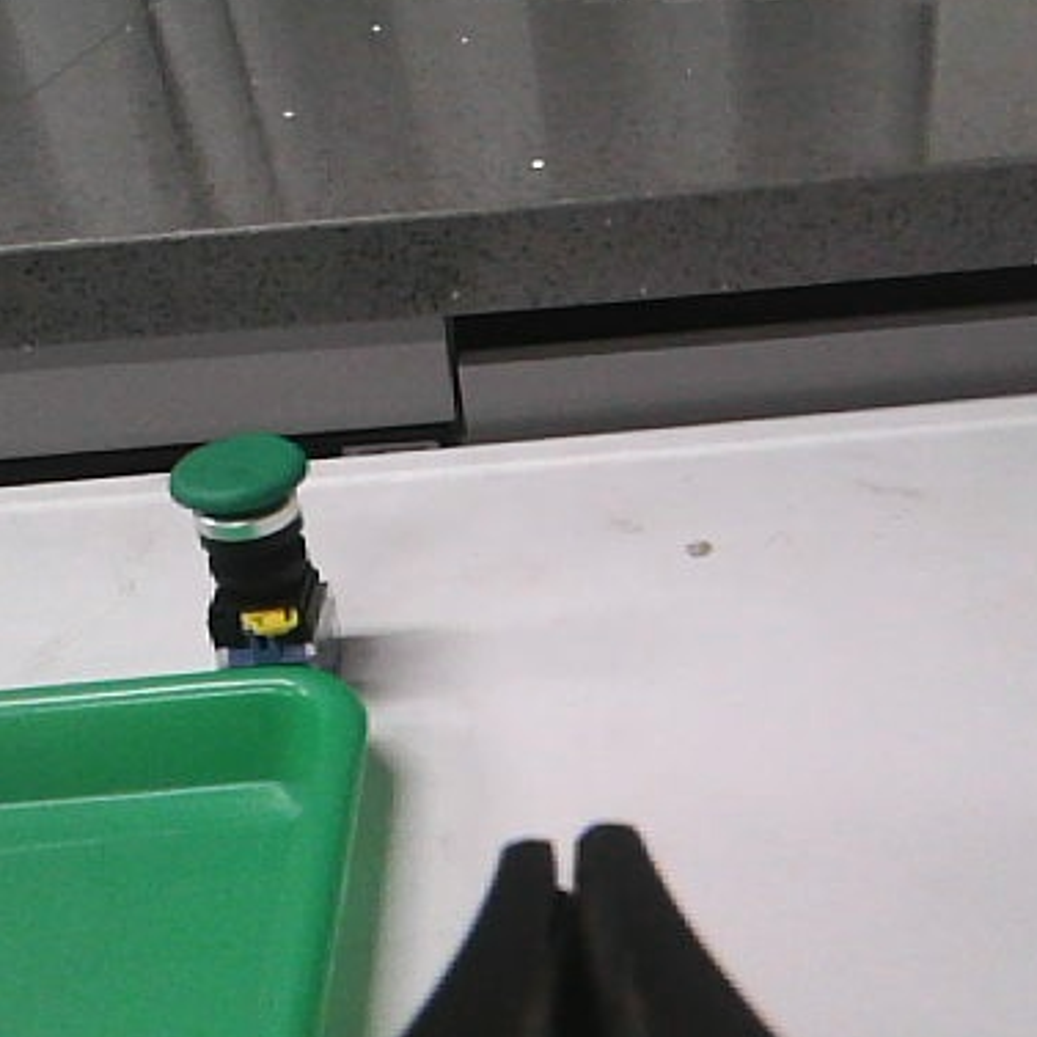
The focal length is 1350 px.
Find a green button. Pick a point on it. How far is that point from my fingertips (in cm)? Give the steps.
Where the fingertips would meet: at (592, 936), depth ~ 11.7 cm
Green button: at (240, 474), depth ~ 37.4 cm
Forward = object depth - fingertip depth = 37.4 - 11.7 = 25.7 cm
Right of the fingertips ~ -9.1 cm
Down from the fingertips ~ -5.7 cm
Total distance = sqrt(forward**2 + right**2 + down**2) = sqrt(25.7**2 + (-9.1)**2 + (-5.7)**2) = 27.9 cm
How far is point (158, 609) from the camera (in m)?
0.46
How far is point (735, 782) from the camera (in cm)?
36.6
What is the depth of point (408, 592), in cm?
46.0
